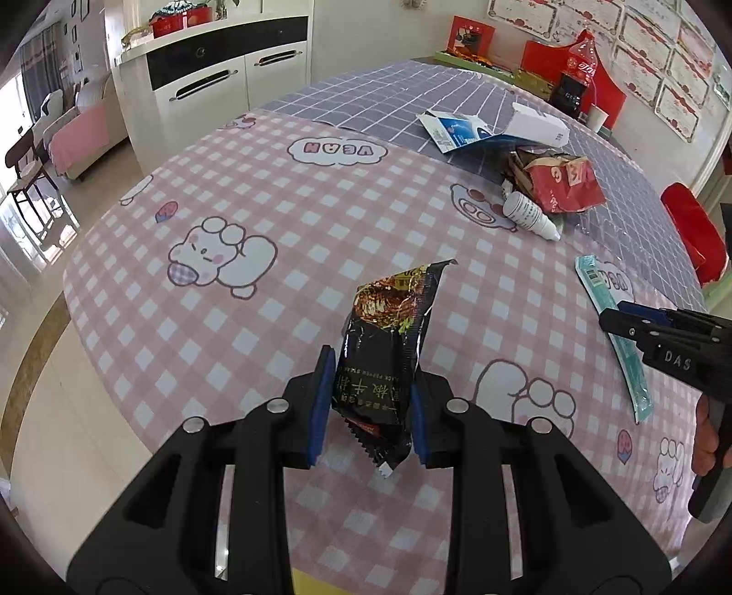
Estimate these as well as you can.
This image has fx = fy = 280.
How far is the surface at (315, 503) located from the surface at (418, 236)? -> 6.9 in
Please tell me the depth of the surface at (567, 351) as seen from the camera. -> 6.0 in
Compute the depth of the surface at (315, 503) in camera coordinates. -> 3.8 in
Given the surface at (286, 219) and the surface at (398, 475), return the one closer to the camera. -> the surface at (398, 475)
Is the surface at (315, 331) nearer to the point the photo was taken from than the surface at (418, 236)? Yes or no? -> yes
